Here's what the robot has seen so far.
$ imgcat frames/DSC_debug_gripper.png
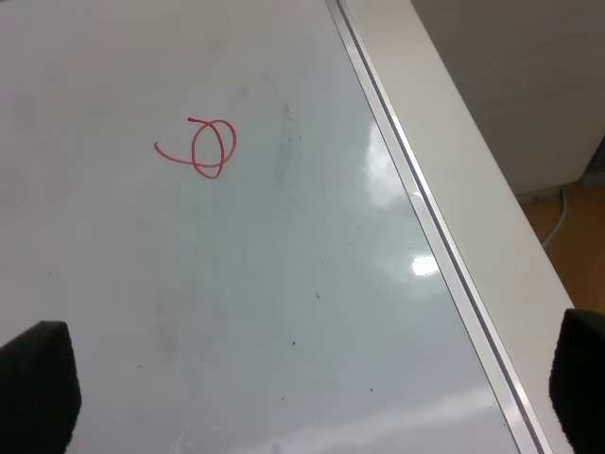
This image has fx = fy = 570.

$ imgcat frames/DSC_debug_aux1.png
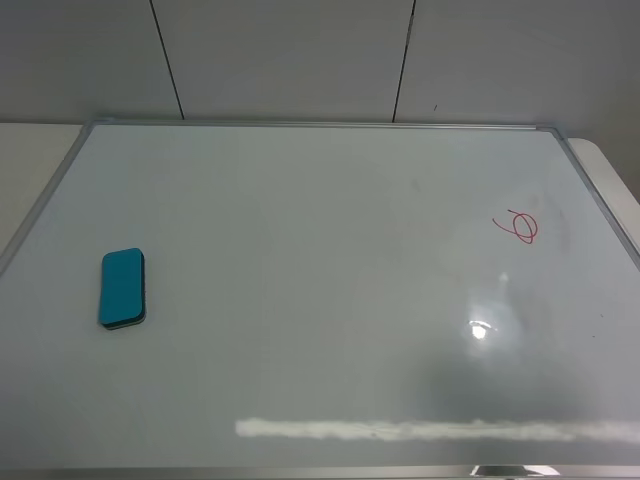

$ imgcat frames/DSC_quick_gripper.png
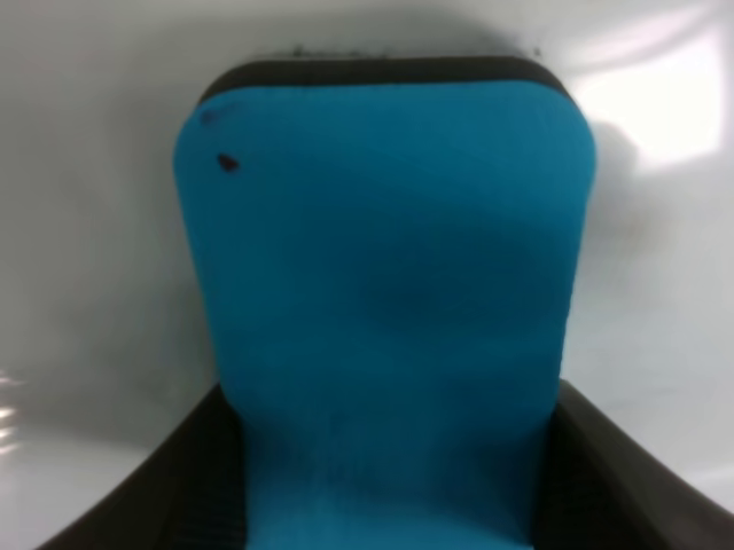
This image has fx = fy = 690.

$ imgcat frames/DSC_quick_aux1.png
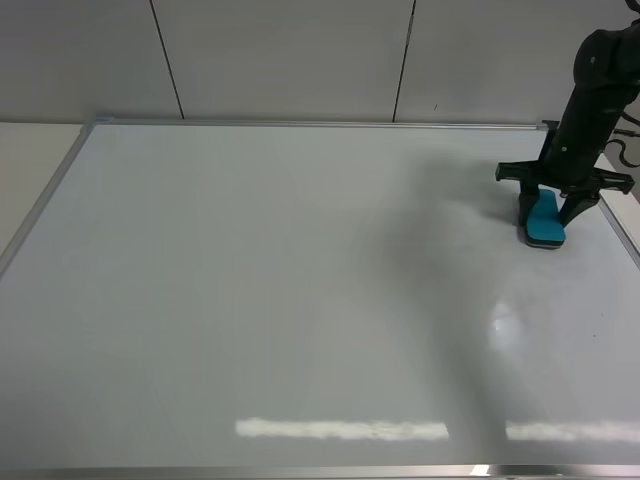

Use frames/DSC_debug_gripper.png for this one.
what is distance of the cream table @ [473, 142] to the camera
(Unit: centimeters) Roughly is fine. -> about 48 cm
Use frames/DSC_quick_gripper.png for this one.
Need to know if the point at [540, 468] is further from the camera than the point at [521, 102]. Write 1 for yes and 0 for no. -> 1
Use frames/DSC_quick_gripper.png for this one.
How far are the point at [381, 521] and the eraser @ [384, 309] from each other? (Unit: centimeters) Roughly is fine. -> about 4 cm
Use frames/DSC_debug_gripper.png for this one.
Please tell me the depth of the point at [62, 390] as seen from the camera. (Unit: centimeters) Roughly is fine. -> about 10 cm
